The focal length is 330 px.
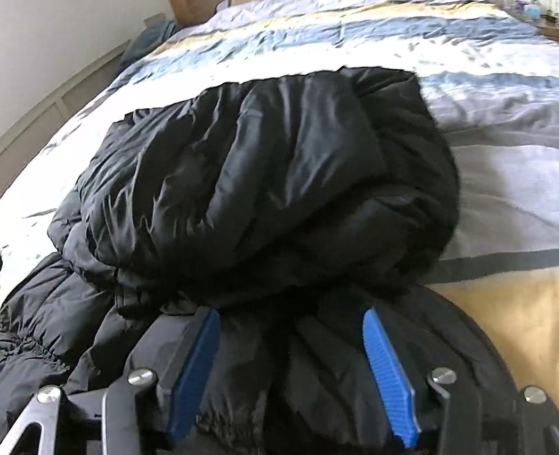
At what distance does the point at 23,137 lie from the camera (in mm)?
1202

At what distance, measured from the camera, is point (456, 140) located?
0.376m

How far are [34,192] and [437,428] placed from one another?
0.869 meters

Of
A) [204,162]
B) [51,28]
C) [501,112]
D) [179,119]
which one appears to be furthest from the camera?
[51,28]

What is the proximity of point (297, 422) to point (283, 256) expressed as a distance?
114mm

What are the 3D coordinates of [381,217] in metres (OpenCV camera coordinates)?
(0.073, -0.007, 0.226)

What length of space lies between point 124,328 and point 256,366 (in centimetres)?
12.2

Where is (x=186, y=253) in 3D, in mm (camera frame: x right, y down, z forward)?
(-60, 17, 204)

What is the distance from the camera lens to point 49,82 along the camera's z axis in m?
1.299

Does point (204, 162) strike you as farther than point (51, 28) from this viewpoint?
No

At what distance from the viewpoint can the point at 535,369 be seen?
179 mm

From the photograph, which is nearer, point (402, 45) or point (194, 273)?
point (194, 273)

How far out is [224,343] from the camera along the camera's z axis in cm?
20.3

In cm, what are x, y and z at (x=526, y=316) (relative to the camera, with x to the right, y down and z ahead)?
(20.7, 7.5, 21.1)

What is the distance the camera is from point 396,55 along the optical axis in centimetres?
64.6

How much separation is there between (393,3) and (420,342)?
1.407 m

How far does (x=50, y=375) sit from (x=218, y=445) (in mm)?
176

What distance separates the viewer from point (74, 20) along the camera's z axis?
1.333 metres

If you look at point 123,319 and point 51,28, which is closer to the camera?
point 123,319

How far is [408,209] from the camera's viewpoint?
0.230 meters

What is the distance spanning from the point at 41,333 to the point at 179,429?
0.290 metres

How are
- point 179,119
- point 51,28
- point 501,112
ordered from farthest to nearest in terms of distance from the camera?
point 51,28
point 501,112
point 179,119

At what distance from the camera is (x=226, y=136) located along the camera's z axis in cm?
25.6
